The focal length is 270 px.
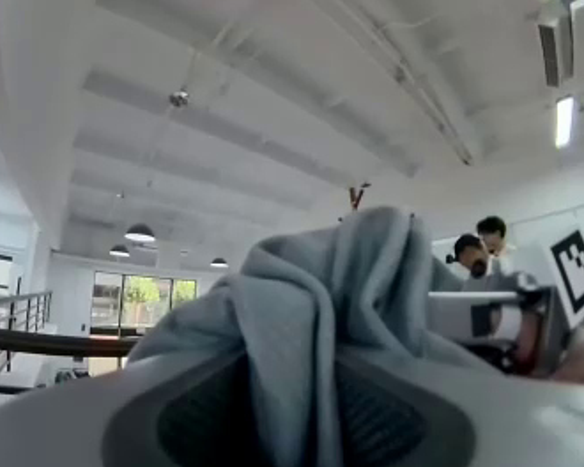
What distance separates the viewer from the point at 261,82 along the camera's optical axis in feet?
8.724

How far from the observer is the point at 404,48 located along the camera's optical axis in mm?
2125

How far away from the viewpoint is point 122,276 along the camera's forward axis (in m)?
5.274

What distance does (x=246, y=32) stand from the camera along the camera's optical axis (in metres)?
2.124

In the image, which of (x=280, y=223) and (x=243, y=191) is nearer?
(x=243, y=191)

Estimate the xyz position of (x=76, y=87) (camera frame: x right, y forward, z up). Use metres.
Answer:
(-2.518, 2.304, 1.667)

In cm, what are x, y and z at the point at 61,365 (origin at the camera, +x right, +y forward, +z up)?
(-551.8, 494.2, -336.9)

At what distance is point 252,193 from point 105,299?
4.042 m

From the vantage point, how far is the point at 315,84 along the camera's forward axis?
9.517 ft

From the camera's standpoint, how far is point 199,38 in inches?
82.42

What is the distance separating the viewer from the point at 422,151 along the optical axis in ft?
14.045

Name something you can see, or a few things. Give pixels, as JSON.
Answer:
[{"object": "cloth", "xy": [301, 338]}]

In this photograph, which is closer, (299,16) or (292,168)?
(299,16)

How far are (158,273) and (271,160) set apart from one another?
11.445ft

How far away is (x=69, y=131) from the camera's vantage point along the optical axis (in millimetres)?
2889

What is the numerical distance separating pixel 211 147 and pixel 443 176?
164.74 inches

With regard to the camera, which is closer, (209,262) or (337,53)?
(337,53)

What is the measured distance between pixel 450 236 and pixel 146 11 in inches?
211.50
